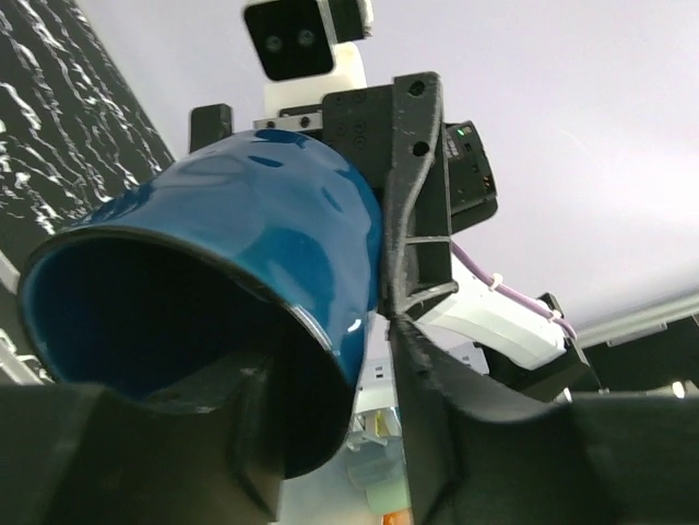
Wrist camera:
<question>Quick one: depth of the spot at column 83, row 92? Measure in cm.</question>
<answer>Along the camera's viewing axis, the spot at column 83, row 92 is 55.1 cm out.</answer>
<question>Estimate the distance between the camera and the spot at column 561, row 228. Measure in cm.</question>
<answer>The range from the camera to the spot at column 561, row 228 is 72.6 cm.</answer>
<question>Is the separation between the spot at column 232, row 127 and the camera under 10 cm?</question>
<answer>no</answer>
<question>Which one is more in the foreground, the spot at column 412, row 121 or the spot at column 161, row 291?</question>
<answer>When the spot at column 412, row 121 and the spot at column 161, row 291 are compared by distance to the camera, the closer is the spot at column 161, row 291.</answer>
